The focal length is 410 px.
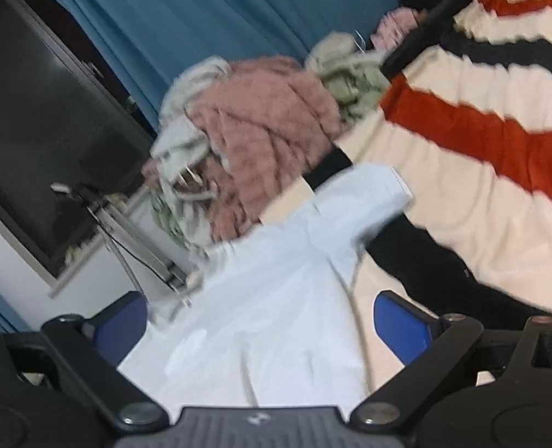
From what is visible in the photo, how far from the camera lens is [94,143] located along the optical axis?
1.893 metres

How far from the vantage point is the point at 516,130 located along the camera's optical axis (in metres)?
0.425

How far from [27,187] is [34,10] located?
0.975 metres

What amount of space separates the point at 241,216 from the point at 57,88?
127.0 centimetres

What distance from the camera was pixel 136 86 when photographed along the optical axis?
168.3cm

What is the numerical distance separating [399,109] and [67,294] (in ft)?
6.226

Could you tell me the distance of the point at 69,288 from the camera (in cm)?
191.9

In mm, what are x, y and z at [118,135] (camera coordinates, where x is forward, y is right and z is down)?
(1907, -795, -444)

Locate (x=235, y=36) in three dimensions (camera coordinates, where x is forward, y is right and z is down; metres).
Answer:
(1.738, -0.183, -0.866)

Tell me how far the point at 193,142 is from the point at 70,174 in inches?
36.81

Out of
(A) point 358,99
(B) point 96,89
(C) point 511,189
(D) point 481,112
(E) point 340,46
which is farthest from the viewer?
(B) point 96,89

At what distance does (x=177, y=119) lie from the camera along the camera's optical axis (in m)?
1.446

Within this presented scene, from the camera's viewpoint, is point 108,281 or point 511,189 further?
point 108,281

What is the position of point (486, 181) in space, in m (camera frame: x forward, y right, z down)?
(0.407, 0.234, -0.044)

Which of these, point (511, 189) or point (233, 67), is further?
point (233, 67)

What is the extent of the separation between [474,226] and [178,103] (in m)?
1.343

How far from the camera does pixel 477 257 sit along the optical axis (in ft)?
1.107

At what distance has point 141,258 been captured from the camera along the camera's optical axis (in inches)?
66.39

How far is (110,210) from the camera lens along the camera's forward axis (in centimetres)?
161.5

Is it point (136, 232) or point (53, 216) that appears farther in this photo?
point (53, 216)

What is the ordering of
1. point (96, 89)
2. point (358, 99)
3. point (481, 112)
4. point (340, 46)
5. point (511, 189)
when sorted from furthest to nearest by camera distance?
1. point (96, 89)
2. point (340, 46)
3. point (358, 99)
4. point (481, 112)
5. point (511, 189)

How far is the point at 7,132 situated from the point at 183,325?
5.908 ft

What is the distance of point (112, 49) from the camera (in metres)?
1.617
